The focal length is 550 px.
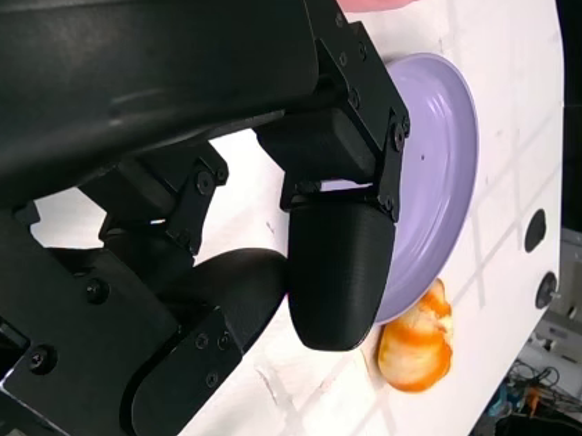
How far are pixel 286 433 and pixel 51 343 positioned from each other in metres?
0.366

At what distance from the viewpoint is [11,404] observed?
0.251 ft

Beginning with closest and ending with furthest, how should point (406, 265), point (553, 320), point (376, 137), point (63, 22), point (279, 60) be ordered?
point (63, 22), point (279, 60), point (376, 137), point (406, 265), point (553, 320)

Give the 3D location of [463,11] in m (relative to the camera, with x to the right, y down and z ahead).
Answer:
(0.136, -0.162, 0.429)

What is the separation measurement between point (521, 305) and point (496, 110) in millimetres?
337

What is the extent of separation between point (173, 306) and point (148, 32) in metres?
0.054

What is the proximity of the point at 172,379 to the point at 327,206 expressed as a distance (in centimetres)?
5.5

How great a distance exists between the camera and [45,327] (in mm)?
78

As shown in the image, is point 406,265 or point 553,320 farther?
point 553,320

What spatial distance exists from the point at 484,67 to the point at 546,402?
241.7cm

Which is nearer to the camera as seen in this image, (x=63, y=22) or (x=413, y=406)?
(x=63, y=22)

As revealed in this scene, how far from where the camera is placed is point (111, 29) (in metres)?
0.066

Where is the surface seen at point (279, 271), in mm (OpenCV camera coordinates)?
(-3, 13, 129)

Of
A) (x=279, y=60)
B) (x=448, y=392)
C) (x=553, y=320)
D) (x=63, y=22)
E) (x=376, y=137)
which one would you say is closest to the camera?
(x=63, y=22)

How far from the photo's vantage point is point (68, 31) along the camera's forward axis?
0.063 m

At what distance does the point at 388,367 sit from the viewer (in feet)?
1.504

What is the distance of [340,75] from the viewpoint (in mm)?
118

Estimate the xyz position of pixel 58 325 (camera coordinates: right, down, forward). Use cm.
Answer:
(-3.3, 1.5, 8.0)

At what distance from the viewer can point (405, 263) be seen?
1.478ft

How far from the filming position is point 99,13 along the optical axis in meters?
0.065

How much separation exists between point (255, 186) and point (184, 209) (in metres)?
0.194

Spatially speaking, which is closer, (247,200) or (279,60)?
(279,60)

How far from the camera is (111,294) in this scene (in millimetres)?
87
